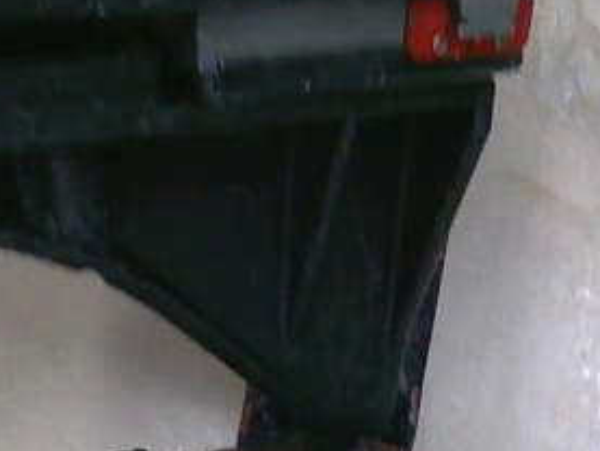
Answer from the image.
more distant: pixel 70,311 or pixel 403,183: Pixel 70,311
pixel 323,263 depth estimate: 156 millimetres
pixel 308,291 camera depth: 156 millimetres
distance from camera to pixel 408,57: 127 millimetres
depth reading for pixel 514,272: 209 millimetres
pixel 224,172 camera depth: 142 millimetres
